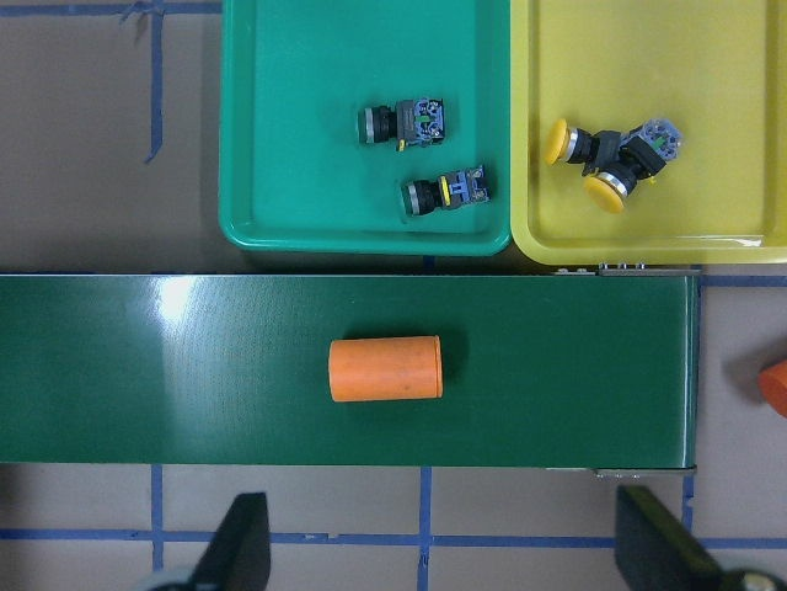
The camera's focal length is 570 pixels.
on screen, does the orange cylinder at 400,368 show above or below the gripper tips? above
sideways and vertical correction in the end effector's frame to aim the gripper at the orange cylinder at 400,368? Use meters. 0.010 m to the left and 0.024 m down
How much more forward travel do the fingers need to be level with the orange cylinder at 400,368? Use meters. about 0.256 m
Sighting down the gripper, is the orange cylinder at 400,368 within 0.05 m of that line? yes
